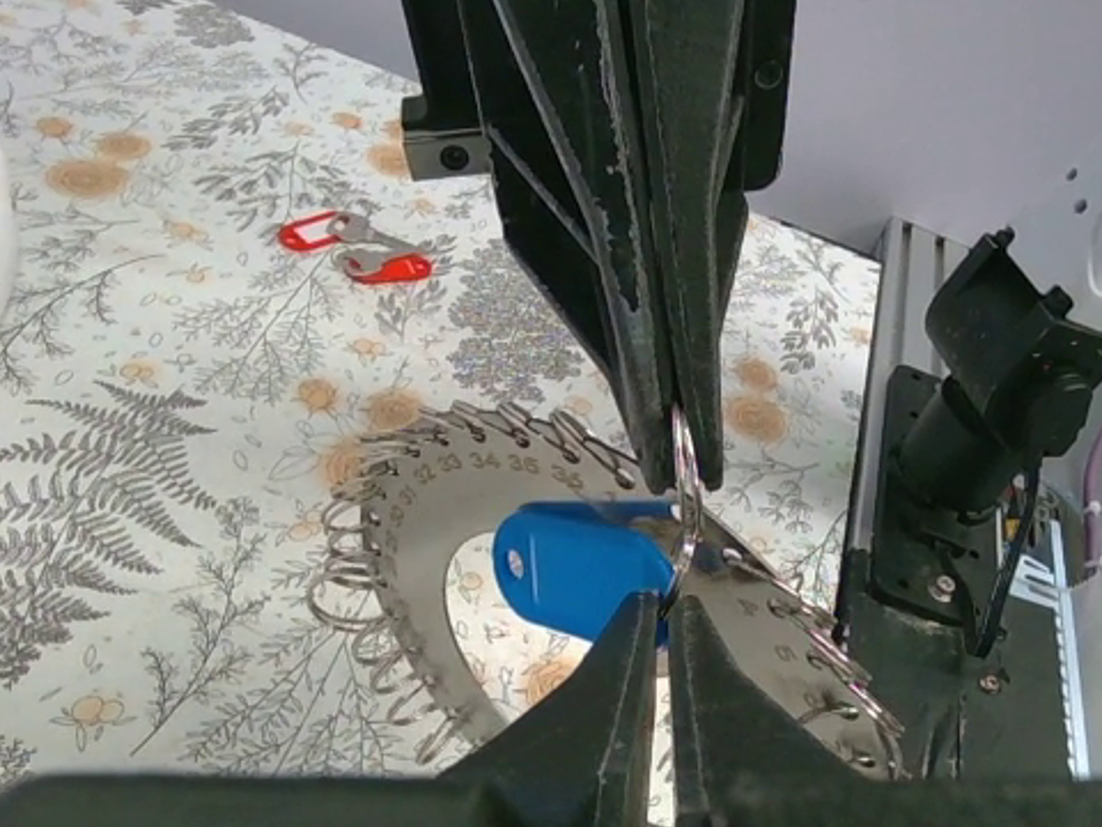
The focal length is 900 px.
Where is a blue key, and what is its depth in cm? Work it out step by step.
Position in the image: (570, 561)
Edges: (581, 503), (584, 636)
Size in pixels = sqrt((584 - 581)^2 + (636 - 503)^2) = 133 px
Actual size: about 2.5 cm
Distance = focal length * actual size / size in pixels = 900 * 2.5 / 133 = 16.9 cm
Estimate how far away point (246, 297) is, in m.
0.47
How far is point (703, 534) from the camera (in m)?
0.15
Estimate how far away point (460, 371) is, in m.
0.48
